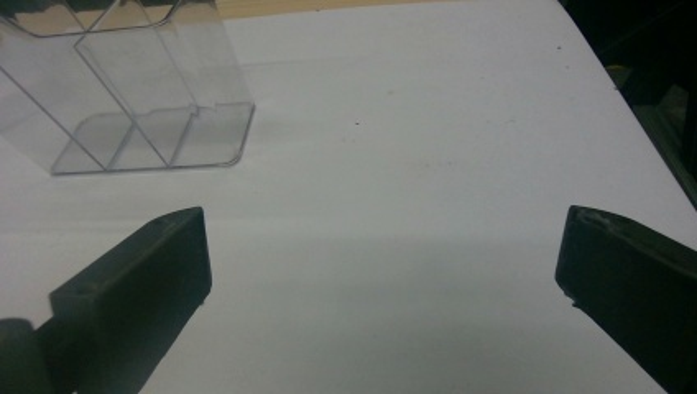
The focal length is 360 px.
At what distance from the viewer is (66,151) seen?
20.9 centimetres

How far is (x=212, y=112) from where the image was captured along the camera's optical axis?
0.244m

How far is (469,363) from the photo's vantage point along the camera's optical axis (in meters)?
0.134

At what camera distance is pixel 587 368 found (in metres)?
0.129

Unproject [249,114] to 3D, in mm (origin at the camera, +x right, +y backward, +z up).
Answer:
(-66, -239, 55)

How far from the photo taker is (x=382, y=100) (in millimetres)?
232

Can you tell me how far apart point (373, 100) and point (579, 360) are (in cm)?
17.4

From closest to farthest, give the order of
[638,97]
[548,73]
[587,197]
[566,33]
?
1. [587,197]
2. [548,73]
3. [566,33]
4. [638,97]

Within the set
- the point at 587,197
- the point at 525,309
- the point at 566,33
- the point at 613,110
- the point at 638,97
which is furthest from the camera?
the point at 638,97

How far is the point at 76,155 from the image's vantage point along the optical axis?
0.693ft

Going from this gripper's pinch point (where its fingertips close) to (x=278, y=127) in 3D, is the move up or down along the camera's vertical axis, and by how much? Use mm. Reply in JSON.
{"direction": "up", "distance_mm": 51}

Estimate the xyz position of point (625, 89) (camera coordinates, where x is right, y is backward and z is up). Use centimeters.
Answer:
(83.0, -106.0, 32.0)

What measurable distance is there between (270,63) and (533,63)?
0.616 feet

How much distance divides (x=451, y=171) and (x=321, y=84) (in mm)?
115

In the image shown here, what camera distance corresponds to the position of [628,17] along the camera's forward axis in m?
0.932

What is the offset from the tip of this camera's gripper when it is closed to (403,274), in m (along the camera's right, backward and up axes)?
(0.016, -0.046, -0.028)

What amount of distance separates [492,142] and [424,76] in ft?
0.238

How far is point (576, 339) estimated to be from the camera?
13.5 centimetres

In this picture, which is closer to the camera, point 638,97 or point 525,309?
point 525,309

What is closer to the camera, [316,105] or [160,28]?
[160,28]

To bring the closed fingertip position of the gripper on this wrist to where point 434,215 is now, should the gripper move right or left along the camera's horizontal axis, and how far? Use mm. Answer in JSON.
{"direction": "right", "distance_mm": 34}

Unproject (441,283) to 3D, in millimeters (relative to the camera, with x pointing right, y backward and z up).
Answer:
(40, -154, -38)

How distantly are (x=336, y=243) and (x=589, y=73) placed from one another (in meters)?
0.197

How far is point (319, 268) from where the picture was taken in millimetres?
165

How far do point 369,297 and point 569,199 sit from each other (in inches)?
4.27

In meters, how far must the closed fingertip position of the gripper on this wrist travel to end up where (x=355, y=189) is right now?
0.079

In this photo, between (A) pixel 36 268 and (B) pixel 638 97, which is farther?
(B) pixel 638 97
